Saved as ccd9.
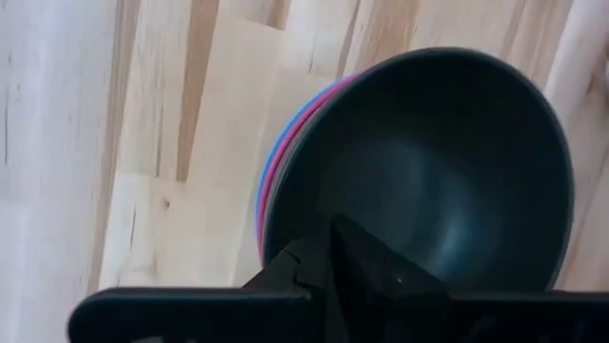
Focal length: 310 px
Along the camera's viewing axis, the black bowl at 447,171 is 6.4 inches out.
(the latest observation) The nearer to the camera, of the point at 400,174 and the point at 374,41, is the point at 400,174.
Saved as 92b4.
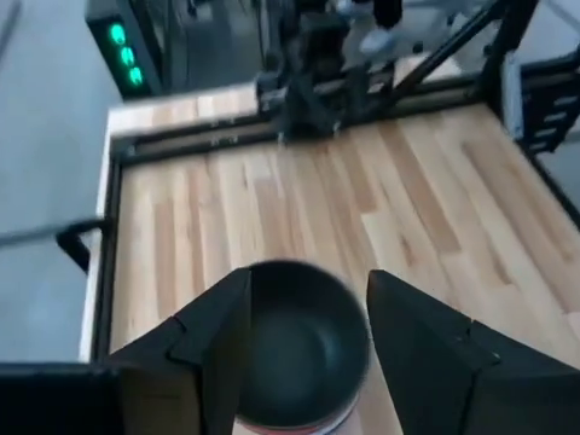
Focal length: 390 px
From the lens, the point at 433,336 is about 2.8 inches away.
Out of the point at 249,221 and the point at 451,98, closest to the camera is the point at 249,221.
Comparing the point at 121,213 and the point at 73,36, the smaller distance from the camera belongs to the point at 121,213.
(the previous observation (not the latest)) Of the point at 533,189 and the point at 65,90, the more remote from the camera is the point at 65,90.
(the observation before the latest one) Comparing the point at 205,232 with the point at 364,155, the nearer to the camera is the point at 364,155.
